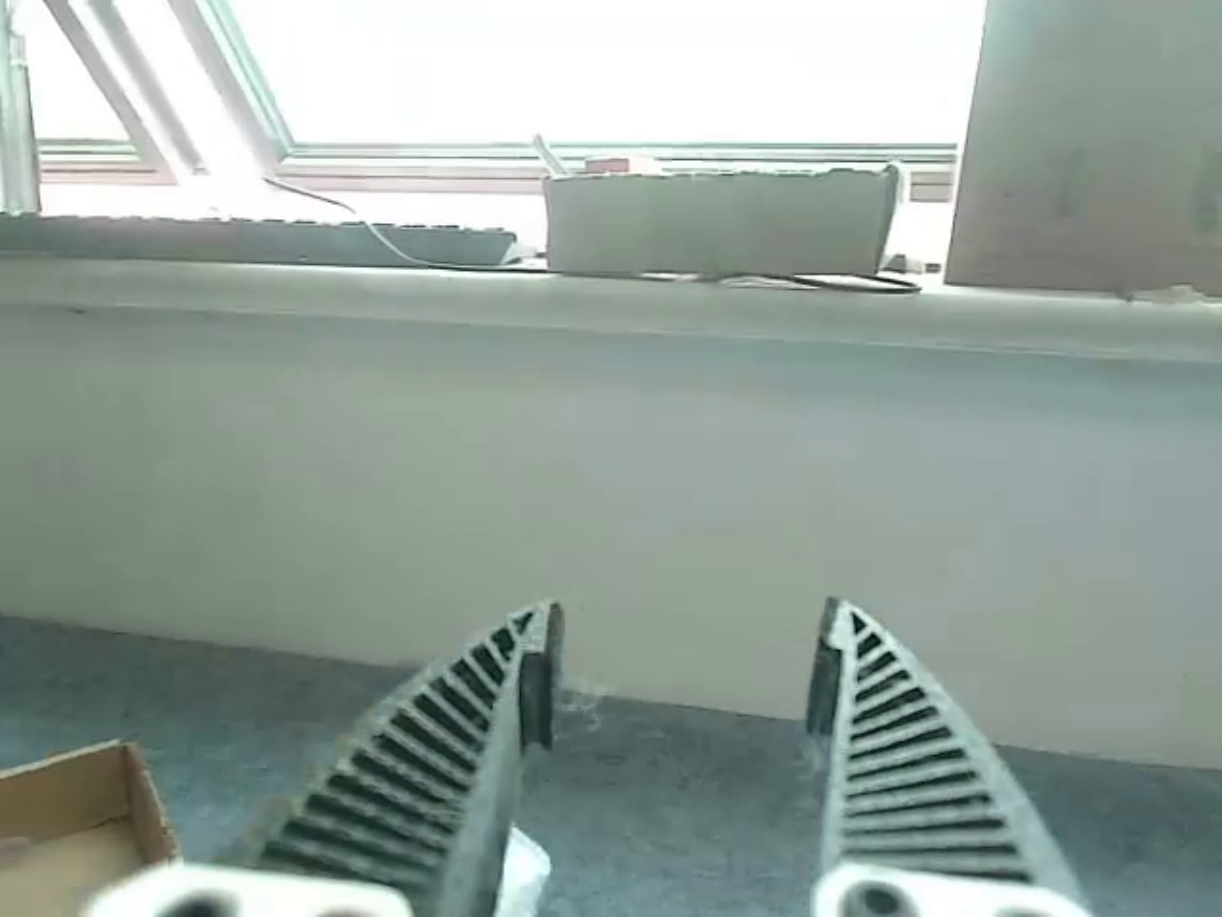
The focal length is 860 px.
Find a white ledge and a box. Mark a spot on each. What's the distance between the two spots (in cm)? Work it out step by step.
White ledge: at (948, 316), depth ~ 42.9 cm
Box: at (83, 816), depth ~ 42.3 cm
Difference in the image plane ~ 49.3 cm
Depth difference = 42.9 - 42.3 = 0.6 cm
Total distance = sqrt(difference in the image plane**2 + depth difference**2) = sqrt(49.3**2 + 0.6**2) = 49.3 cm
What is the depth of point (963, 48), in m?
0.787
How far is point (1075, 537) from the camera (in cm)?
47.1
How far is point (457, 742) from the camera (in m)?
0.096
